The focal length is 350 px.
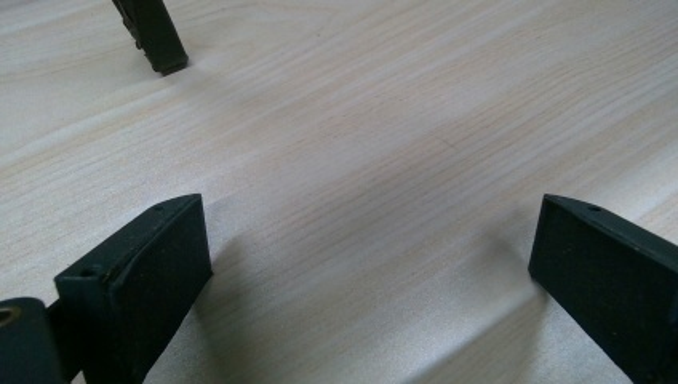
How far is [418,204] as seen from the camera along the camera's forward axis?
0.359 ft

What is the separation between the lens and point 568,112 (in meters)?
0.12

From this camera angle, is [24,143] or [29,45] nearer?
[24,143]

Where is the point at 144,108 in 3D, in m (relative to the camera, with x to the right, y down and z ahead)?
(-0.071, -0.031, 0.126)

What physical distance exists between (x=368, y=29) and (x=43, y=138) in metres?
0.13

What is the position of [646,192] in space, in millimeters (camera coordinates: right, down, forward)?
(99, 0, 110)

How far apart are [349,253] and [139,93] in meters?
0.10

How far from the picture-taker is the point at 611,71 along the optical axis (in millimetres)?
133

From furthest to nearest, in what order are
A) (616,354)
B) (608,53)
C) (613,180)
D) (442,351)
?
(608,53)
(613,180)
(442,351)
(616,354)

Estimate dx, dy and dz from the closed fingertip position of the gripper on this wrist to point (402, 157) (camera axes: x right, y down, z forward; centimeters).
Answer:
(1.2, -1.9, 0.3)

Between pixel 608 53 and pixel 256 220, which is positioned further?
pixel 608 53

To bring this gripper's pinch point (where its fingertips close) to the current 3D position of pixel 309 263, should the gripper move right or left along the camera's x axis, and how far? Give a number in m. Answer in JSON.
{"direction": "left", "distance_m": 0.018}

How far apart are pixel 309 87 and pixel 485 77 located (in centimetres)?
6.7

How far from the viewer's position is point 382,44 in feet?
0.46

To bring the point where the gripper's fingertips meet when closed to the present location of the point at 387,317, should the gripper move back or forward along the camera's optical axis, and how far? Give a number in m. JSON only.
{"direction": "back", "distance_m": 0.019}

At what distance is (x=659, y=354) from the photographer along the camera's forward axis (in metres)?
0.06

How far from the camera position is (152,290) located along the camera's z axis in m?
0.07

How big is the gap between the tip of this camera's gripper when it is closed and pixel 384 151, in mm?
23

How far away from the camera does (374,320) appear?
95 millimetres

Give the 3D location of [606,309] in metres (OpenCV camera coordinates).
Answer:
(0.050, 0.022, 0.065)

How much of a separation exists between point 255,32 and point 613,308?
0.15m

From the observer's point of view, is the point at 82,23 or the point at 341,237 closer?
the point at 341,237

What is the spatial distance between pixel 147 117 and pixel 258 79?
42mm

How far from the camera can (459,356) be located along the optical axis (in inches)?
3.57

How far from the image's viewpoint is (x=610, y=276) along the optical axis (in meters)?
0.06

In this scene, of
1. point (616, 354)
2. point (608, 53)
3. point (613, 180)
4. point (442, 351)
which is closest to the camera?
point (616, 354)

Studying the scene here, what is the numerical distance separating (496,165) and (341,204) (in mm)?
54
